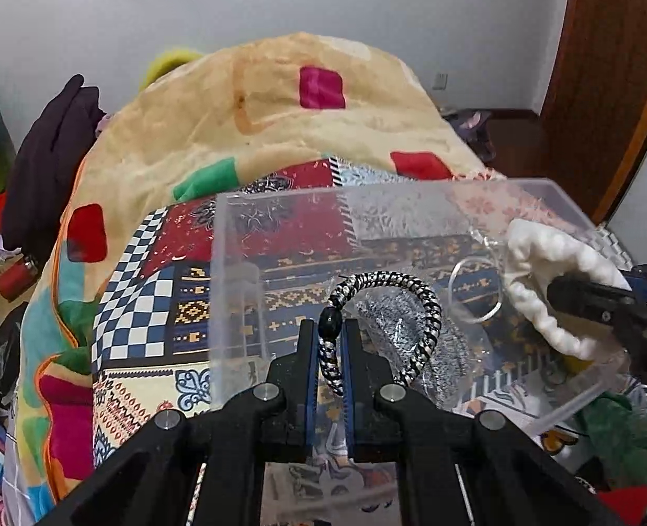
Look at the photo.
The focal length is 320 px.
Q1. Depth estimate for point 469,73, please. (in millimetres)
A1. Point 469,73 sits about 1417 mm away.

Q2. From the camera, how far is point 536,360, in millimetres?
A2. Roughly 181 mm from the viewpoint.

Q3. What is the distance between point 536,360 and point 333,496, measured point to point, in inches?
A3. Straight line: 6.2 in.

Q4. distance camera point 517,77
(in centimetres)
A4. I'd say 148.6 cm.

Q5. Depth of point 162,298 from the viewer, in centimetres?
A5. Somewhere near 22.2 cm.

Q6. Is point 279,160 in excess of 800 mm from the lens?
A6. No.

